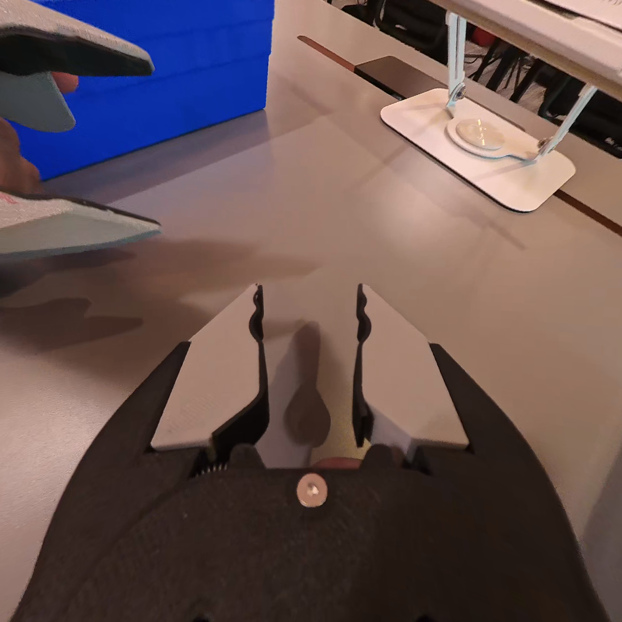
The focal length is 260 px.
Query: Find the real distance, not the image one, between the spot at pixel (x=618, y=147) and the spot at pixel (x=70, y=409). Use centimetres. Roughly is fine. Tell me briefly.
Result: Roughly 216cm.
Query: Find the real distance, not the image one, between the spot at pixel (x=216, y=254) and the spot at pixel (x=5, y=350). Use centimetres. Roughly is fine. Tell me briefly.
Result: Roughly 14cm.
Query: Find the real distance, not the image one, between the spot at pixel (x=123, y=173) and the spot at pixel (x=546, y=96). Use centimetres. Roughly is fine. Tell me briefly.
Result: Roughly 198cm.
